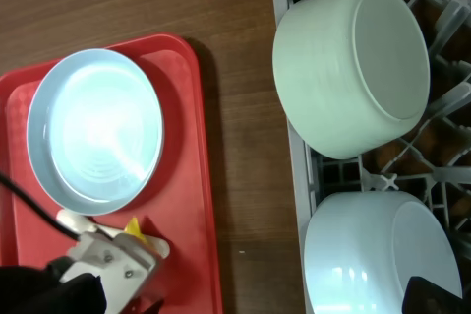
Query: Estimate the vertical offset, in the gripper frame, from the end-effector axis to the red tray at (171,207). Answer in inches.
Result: Move 4 inches down.
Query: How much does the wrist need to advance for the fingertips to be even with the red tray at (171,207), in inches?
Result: 9 inches from the fingertips.
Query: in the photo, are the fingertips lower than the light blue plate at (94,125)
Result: Yes.
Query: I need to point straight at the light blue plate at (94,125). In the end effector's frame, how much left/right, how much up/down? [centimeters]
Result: You'd move 18 centimeters left and 3 centimeters down.
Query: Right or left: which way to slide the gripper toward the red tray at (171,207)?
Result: Left!
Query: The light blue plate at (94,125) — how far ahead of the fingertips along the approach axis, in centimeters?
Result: Close to 29 centimeters.
